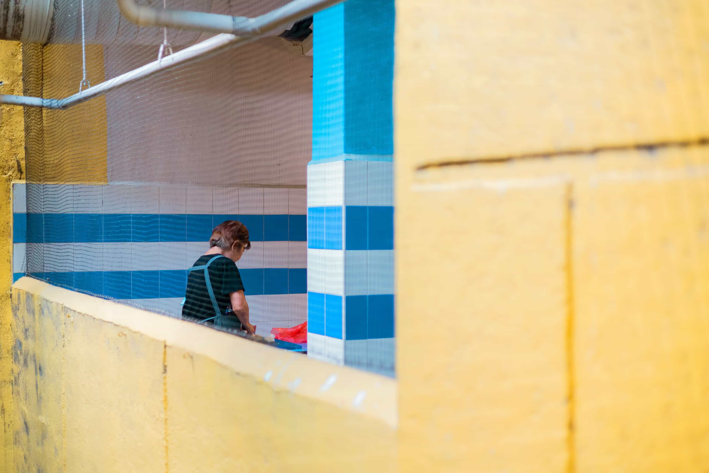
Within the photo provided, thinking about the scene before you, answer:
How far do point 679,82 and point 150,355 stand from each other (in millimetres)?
1504

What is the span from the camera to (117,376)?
1.96m

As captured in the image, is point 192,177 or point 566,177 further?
point 192,177

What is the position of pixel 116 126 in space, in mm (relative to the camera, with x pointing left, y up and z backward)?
(1295, 598, -3389)

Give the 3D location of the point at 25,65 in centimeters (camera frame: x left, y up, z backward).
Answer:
(197, 102, -373)

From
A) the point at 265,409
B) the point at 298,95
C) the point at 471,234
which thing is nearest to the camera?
the point at 471,234

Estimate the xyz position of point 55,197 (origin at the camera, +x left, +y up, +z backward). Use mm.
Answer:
(1681, 222, -3500)

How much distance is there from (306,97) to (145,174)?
120cm

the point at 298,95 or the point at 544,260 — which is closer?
the point at 544,260

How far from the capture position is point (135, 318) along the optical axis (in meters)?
1.96

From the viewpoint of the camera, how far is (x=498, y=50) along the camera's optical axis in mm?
743

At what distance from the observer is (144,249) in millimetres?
4285

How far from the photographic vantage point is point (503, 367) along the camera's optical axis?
0.73m

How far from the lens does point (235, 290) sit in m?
2.81

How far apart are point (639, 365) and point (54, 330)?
2.56m

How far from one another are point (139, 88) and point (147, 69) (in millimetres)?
921

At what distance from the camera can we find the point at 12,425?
11.6 feet

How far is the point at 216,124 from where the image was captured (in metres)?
4.14

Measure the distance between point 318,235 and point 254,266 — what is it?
2228mm

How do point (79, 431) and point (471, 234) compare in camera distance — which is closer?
point (471, 234)

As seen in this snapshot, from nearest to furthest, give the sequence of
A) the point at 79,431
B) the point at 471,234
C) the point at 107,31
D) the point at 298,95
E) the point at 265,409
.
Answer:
the point at 471,234 < the point at 265,409 < the point at 79,431 < the point at 107,31 < the point at 298,95

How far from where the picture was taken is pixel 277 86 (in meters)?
3.97

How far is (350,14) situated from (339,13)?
0.05m
